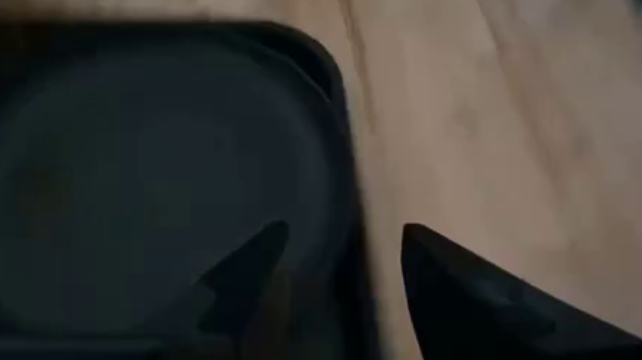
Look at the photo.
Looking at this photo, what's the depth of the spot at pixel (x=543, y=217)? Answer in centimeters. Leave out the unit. 34.0
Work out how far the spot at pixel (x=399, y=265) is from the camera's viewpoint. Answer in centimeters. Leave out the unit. 30.6
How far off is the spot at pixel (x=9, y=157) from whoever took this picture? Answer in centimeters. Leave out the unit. 30.7
